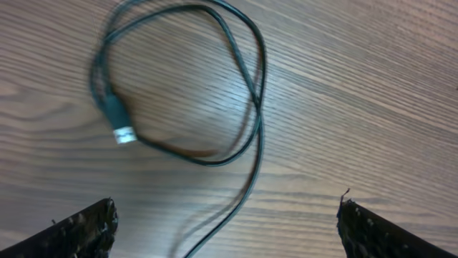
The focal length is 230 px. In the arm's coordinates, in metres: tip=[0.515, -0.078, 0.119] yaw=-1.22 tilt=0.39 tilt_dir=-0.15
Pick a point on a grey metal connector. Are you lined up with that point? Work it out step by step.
Grey metal connector: pixel (124, 133)
Spot straight below the gripper: (203, 149)
Gap right in the picture ≈ -0.068 m
Gap up in the picture ≈ 0.016 m
Picture right, in the arm's axes = (cos(yaw), sin(yaw)) = (cos(-1.22), sin(-1.22)) = (0.344, -0.939)
Picture up, in the arm's axes = (-sin(yaw), cos(yaw)) = (0.939, 0.344)
Move = gap right × picture right + gap up × picture up = -0.068 × (0.344, -0.939) + 0.016 × (0.939, 0.344) = (-0.008, 0.069) m
New position = tip + move = (0.515, -0.078) + (-0.008, 0.069) = (0.507, -0.009) m
Distance to move = √((-0.008)² + 0.069²) = 0.069 m
Lined up (within 0.02 m)? 0.069 ≥ 0.02, so no
